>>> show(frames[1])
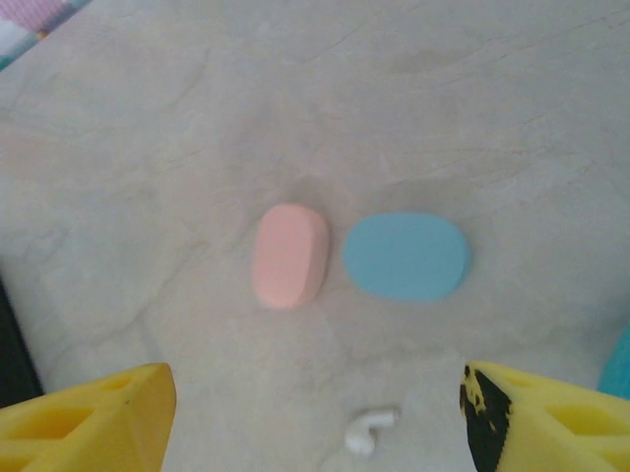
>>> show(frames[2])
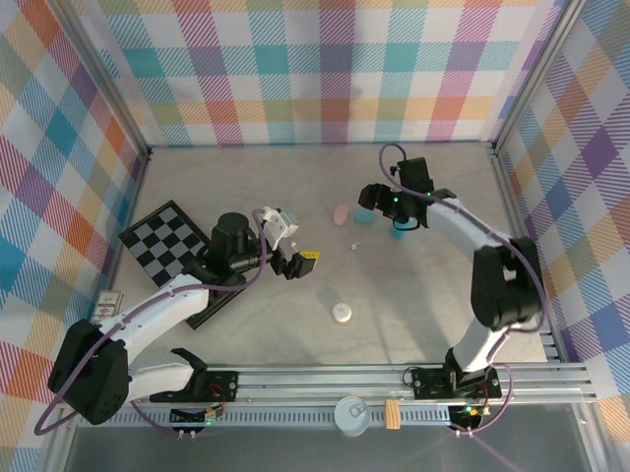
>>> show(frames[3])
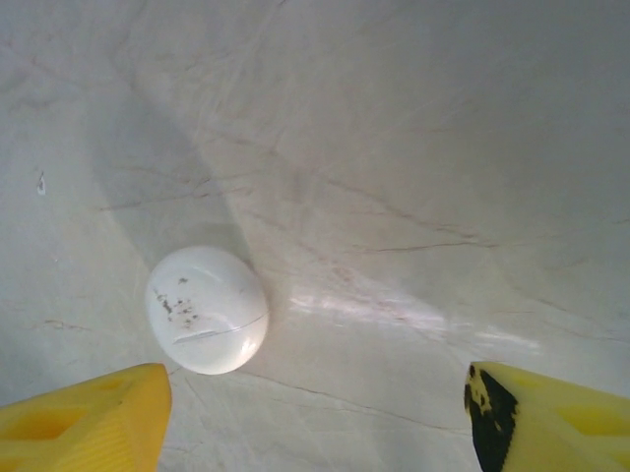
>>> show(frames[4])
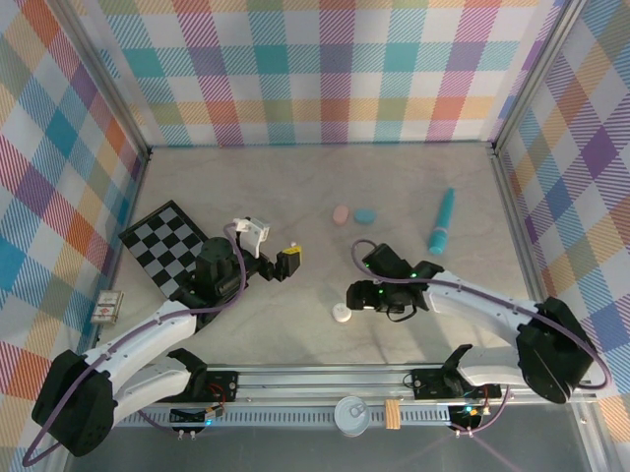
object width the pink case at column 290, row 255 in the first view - 4.3 cm
